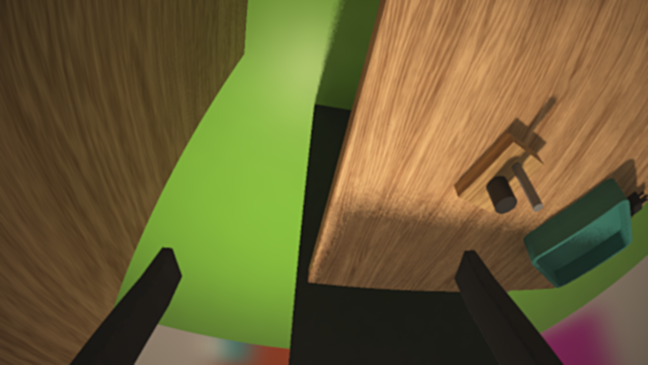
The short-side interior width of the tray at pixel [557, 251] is 17.1 centimeters.
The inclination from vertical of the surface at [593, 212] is 1°.
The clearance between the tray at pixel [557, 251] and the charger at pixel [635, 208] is 1.0 centimeters.
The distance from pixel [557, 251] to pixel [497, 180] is 30.4 centimeters.
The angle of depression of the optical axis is 45°.
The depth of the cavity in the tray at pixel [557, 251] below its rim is 3.7 centimeters.
